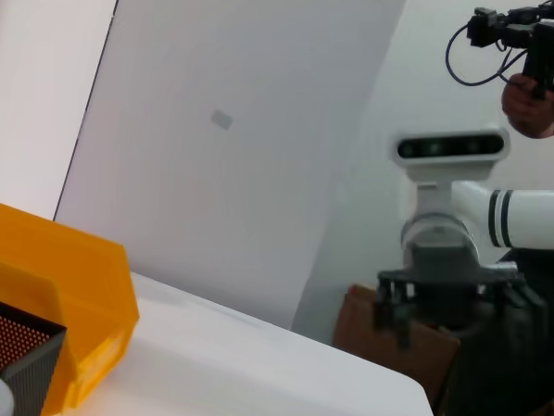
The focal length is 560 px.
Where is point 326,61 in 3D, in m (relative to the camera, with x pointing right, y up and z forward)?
(0.071, 0.211, 0.815)

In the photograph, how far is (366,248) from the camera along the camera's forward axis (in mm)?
2576

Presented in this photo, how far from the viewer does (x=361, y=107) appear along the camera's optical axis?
0.822 meters

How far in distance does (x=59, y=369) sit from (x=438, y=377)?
2.249m

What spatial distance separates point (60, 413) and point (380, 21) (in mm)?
650

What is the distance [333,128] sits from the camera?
2.705 ft

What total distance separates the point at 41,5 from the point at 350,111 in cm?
42.5

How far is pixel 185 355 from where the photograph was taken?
0.611 metres

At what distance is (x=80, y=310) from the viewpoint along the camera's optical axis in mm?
507

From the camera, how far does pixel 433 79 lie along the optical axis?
95.73 inches

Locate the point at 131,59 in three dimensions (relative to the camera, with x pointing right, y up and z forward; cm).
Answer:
(-21.4, 21.8, 83.0)

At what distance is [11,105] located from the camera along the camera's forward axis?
65.9 centimetres

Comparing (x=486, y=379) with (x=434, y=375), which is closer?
(x=486, y=379)

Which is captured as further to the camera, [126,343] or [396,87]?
[396,87]

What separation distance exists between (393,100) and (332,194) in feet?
5.688

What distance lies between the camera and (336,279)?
2.600m

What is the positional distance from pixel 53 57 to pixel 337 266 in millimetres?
2015

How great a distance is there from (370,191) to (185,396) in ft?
6.840

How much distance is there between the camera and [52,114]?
0.754 metres

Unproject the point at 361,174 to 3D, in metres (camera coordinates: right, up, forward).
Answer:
(0.378, 0.149, 2.529)

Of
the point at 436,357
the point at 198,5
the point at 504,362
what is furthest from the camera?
the point at 436,357

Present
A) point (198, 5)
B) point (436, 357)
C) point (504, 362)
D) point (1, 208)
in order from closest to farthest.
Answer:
point (1, 208)
point (198, 5)
point (504, 362)
point (436, 357)

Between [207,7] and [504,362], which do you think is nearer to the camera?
[207,7]
